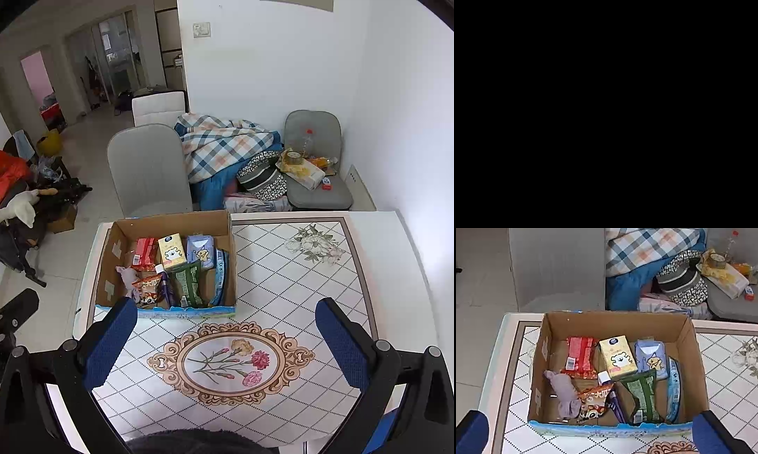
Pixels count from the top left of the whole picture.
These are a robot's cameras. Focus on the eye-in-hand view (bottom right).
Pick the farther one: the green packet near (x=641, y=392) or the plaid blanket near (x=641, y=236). The plaid blanket is further.
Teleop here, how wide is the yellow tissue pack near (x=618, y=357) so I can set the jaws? Around 2.7 in across.
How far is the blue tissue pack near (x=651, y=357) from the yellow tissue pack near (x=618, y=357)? About 3.2 in apart.
